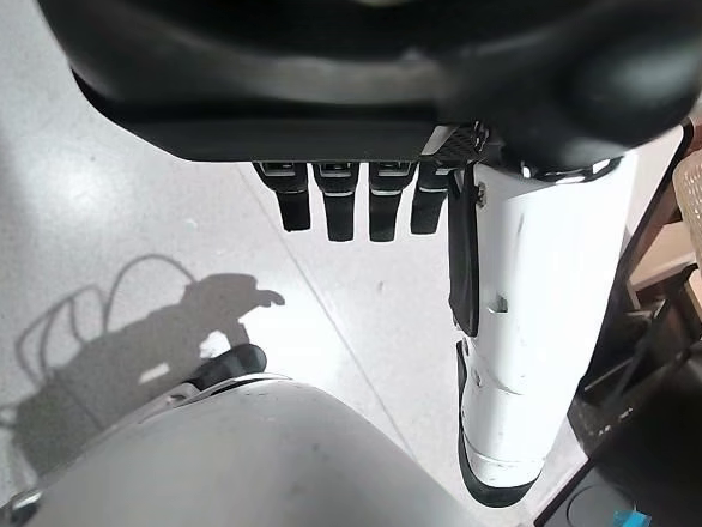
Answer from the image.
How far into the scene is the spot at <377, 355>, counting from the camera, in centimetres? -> 60.6 cm, roughly.
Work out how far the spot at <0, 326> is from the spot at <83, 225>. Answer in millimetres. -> approx 154 mm
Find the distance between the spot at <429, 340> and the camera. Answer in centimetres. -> Around 63.1 cm.
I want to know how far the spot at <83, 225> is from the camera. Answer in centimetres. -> It's 51.1 cm away.
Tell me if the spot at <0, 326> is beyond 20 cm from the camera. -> Yes.
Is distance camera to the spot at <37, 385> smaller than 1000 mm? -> Yes.
